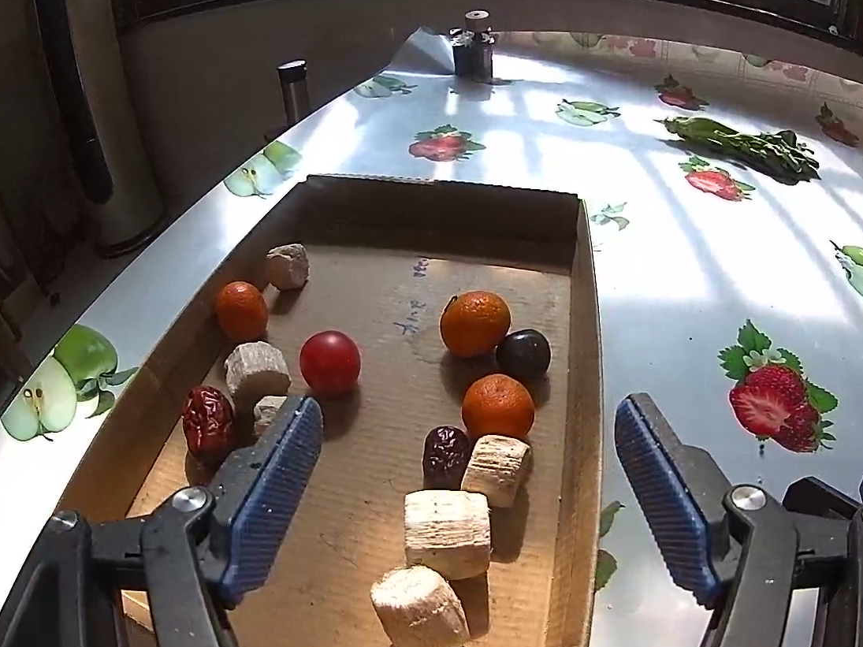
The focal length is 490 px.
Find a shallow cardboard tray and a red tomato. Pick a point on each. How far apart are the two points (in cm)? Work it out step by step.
Shallow cardboard tray: at (394, 248), depth ≈ 32.3 cm
Red tomato: at (329, 355), depth ≈ 21.5 cm
Offset across the image ≈ 5.6 cm
Depth offset = 32.3 − 21.5 = 10.8 cm
Distance = √(offset across the image² + depth offset²) = √(5.6² + 10.8²) = 12.2 cm
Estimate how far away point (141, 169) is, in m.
1.595
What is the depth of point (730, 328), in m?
0.263
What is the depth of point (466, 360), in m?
0.246
